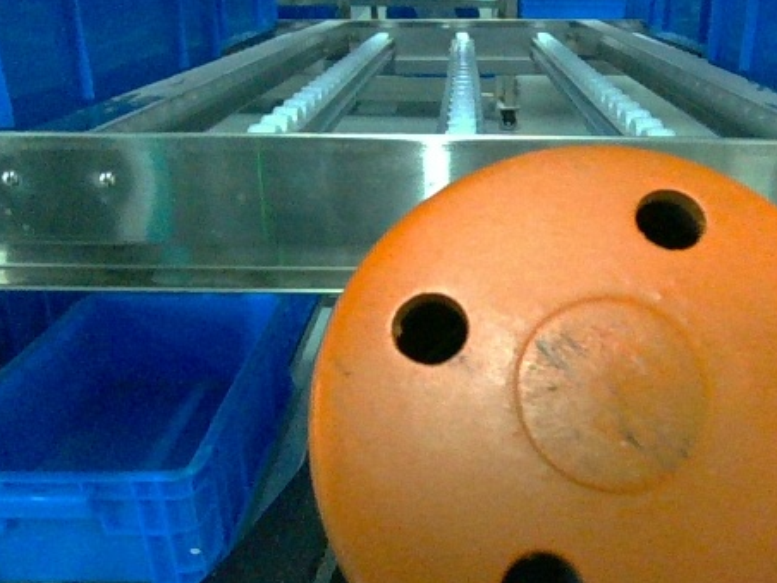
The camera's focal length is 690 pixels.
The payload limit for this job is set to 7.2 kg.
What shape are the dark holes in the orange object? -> The dark holes are round.
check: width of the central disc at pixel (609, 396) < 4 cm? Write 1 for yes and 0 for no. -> 1
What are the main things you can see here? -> Orange object with holes, metal frame, roller strips, blue bins
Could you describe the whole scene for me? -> A large orange object with dark holes fills much of the right side, close to the camera. Behind it is a shiny metal frame with rows of pale rollers running away from the camera. Blue plastic bins sit below and around the frame.
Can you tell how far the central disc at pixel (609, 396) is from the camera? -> 7.0 cm
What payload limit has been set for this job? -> The payload limit is set to 7.2 kg.
